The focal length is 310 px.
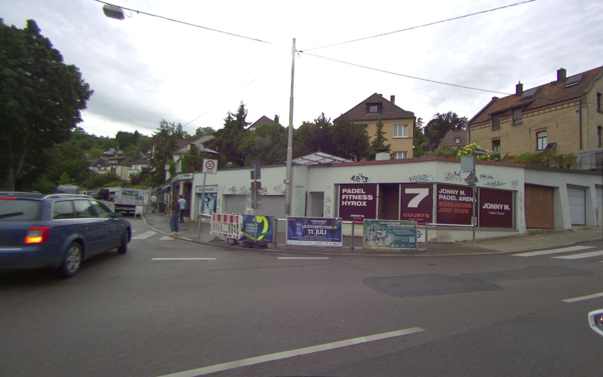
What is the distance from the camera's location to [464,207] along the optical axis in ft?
46.0

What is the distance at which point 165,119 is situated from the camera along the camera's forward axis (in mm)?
71088

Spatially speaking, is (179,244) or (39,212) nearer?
(39,212)

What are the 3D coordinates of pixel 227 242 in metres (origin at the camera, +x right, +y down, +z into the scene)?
(-2.67, 1.73, 10.84)

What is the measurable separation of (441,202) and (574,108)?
25.7 metres

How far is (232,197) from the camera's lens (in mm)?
19571

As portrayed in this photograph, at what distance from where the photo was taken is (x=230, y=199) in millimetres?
19831

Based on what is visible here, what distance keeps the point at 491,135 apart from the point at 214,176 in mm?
32012

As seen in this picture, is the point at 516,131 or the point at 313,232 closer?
the point at 313,232

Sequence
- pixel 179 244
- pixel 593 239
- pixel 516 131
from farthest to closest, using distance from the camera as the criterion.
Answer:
pixel 516 131 → pixel 593 239 → pixel 179 244

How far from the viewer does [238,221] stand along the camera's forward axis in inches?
426

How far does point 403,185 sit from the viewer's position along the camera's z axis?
13.9 metres

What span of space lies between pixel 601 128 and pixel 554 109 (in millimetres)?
4318

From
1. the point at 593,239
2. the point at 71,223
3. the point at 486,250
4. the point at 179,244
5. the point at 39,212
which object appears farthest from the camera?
the point at 593,239

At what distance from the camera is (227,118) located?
32.0 m

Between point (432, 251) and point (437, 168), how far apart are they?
4462 millimetres

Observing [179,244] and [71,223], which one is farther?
[179,244]

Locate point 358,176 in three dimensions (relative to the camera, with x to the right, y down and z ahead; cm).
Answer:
(266, -69, 1502)

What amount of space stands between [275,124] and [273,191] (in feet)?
37.4

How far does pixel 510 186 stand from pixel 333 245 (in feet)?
34.8

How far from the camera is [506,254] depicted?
9.73 meters

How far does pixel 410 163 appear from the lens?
13672mm

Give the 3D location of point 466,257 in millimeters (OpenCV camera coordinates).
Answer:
(4733, 1860, 9001)
